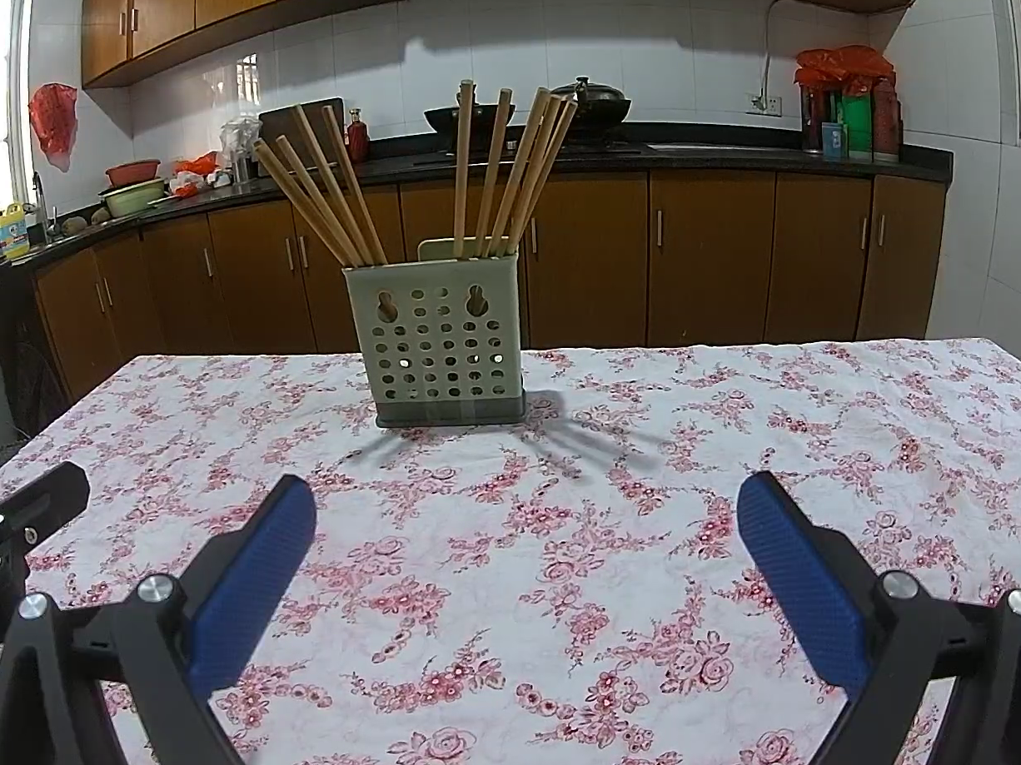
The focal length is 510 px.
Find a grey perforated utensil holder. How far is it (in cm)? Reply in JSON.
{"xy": [436, 323], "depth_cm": 39.2}
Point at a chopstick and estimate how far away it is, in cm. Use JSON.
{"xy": [487, 202], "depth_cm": 34.2}
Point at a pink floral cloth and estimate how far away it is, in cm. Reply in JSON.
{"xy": [529, 653], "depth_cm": 22.4}
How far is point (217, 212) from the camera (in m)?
1.558
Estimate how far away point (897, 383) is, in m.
0.441
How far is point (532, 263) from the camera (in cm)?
158.4
